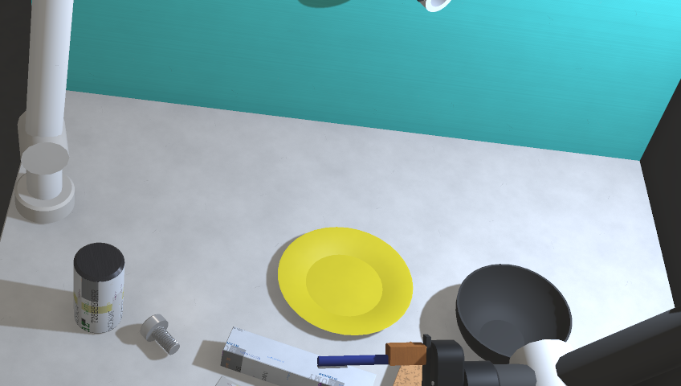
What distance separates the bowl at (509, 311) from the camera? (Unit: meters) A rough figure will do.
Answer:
1.7 m
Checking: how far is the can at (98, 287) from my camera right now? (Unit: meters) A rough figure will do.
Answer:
1.5 m
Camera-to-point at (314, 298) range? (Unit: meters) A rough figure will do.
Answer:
1.7 m
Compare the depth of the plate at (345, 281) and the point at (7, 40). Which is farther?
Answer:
the point at (7, 40)
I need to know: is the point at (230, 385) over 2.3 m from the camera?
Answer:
no
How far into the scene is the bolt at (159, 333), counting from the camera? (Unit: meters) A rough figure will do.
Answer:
1.6 m
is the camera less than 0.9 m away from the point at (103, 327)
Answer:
no
